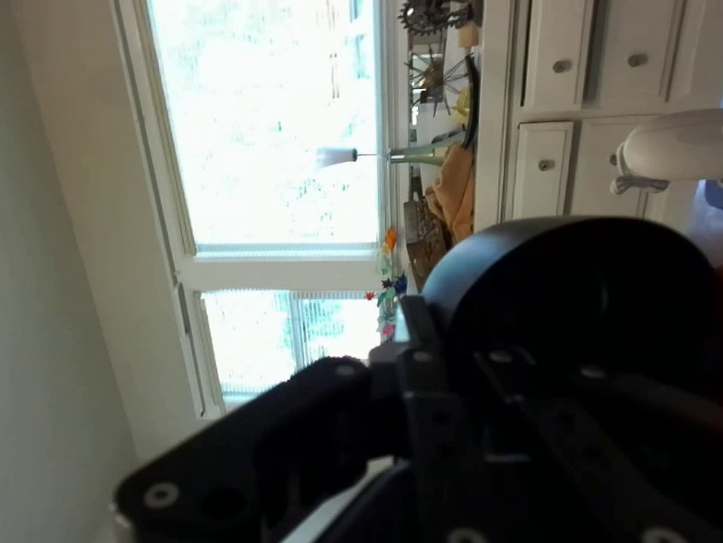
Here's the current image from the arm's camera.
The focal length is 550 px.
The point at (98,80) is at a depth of 6 feet.
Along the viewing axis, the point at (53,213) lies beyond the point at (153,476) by 6 feet.
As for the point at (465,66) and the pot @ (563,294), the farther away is the point at (465,66).
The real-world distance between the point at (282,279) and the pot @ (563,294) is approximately 7 feet.
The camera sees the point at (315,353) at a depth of 8 feet.
